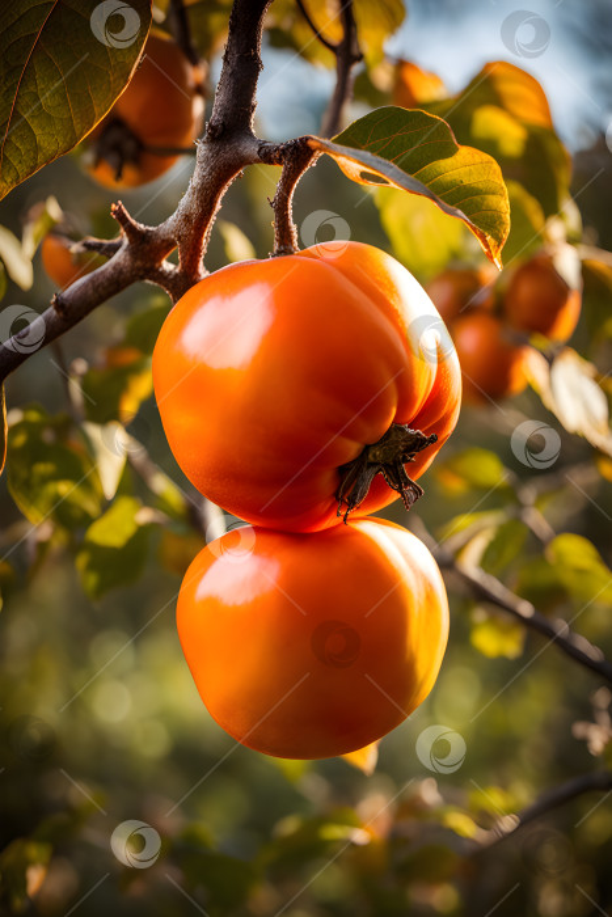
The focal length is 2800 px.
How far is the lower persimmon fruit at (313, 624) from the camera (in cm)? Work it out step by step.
Edge pixels: (176, 627), (449, 627)
True size ≈ 7.1 cm
Apparent size = 449 − 176 = 273 px
Depth = focal length × true size / apparent size = 2800 × 7.1 / 273 = 72.8 cm
